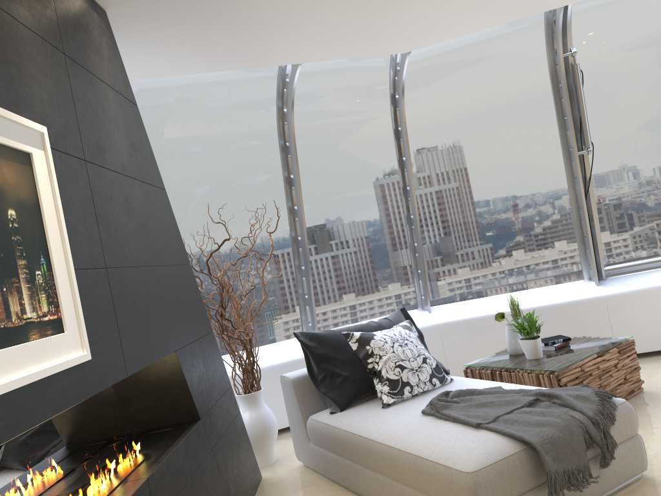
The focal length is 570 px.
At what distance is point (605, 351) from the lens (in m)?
4.13

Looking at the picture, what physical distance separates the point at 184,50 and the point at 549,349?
3418 millimetres

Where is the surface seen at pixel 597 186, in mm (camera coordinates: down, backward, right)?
(-593, -5511, 2569)

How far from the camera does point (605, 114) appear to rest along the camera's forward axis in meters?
5.30

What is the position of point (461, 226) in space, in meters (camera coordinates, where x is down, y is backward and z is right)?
(-0.22, -5.88, 1.34)

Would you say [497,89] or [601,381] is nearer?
[601,381]

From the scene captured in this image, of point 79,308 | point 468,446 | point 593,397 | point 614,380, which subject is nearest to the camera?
point 79,308

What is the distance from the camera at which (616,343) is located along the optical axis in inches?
167

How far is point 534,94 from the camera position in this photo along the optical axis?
211 inches

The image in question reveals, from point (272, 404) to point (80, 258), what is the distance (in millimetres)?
3416

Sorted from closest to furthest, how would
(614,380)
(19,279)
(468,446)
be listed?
(19,279)
(468,446)
(614,380)

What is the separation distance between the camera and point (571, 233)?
5690 mm

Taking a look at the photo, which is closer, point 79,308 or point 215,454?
point 79,308

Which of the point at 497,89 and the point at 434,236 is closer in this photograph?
the point at 497,89

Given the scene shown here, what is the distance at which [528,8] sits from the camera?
13.2 ft

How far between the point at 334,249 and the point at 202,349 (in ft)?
8.50

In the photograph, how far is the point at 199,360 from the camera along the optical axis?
3.24m

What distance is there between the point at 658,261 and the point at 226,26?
14.8 ft

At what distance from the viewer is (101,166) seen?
243 cm

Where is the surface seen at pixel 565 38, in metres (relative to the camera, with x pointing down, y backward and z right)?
(-1.82, -4.97, 2.04)

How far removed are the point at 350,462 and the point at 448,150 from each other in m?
3.32

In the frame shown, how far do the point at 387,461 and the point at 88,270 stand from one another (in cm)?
187

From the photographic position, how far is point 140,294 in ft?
8.39
